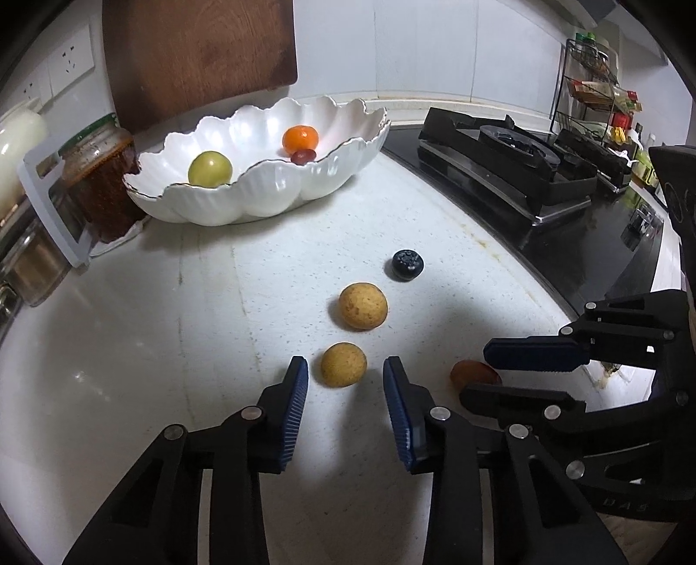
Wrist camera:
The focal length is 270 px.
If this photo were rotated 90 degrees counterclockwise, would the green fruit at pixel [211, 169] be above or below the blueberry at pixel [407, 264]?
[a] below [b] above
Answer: a
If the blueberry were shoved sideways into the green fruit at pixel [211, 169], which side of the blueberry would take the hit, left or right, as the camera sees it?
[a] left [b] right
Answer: a
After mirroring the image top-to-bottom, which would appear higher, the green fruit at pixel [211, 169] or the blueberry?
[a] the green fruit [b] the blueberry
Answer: b
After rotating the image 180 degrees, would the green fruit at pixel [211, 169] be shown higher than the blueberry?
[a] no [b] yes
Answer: a
